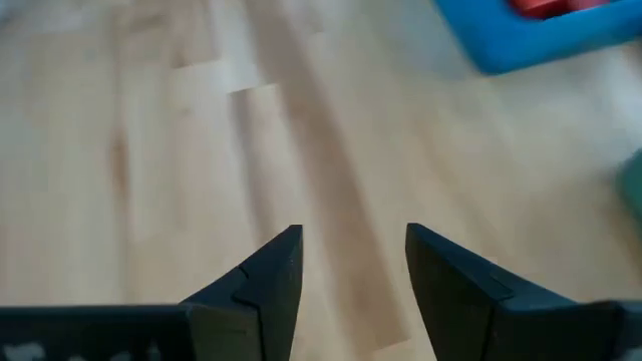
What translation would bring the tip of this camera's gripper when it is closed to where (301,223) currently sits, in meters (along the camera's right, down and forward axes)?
(-0.031, 0.013, 0.142)

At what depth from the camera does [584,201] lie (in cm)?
26.9

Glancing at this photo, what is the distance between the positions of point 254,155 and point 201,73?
0.10m

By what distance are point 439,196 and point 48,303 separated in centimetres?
29.7

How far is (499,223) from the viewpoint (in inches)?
10.16

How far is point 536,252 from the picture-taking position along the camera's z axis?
0.823 feet

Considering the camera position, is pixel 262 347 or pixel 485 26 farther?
pixel 485 26

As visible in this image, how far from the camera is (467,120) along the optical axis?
0.961 ft

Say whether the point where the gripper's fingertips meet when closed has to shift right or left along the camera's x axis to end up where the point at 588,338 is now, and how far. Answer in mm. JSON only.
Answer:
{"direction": "right", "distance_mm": 22}

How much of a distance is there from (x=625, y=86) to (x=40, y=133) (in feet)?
1.77

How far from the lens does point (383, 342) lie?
222 mm

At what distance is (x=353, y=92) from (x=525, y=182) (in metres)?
0.17

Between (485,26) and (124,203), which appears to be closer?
(124,203)

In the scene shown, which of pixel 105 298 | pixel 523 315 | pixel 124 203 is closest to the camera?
pixel 523 315

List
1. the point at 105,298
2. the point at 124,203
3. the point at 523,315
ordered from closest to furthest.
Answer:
the point at 523,315, the point at 105,298, the point at 124,203

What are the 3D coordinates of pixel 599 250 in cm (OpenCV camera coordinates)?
(21.5, 5.4, 25.4)

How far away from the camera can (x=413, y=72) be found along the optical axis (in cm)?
31.0

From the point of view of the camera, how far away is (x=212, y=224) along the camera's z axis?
24.8 centimetres

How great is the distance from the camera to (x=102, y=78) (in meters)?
0.29

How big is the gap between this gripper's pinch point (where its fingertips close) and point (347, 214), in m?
0.15

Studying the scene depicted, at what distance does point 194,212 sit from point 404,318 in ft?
0.57

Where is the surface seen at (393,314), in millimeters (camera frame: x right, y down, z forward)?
(47, 94, 229)

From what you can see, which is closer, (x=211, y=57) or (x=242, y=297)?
(x=242, y=297)

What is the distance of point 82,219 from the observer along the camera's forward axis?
24.5 cm

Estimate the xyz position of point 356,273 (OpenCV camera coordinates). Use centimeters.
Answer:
(2.1, 6.7, 23.9)

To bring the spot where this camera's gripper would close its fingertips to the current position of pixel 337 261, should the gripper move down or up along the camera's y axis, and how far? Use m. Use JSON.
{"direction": "down", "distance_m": 0.041}

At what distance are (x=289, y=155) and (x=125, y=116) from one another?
14.7 centimetres
